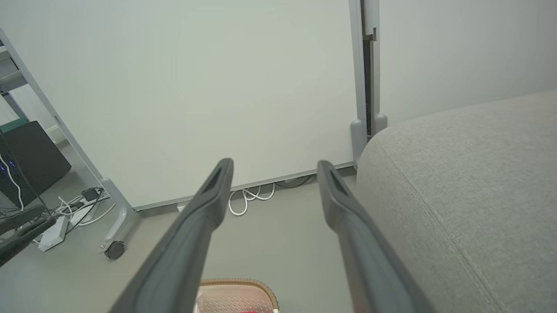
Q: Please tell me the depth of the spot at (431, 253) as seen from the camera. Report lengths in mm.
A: 223 mm
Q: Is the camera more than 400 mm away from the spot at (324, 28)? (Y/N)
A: Y
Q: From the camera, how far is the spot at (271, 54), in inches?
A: 23.6 in
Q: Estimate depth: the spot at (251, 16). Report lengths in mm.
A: 553 mm
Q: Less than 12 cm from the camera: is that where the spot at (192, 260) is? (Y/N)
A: Y
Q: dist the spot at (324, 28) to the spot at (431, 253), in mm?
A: 570 mm
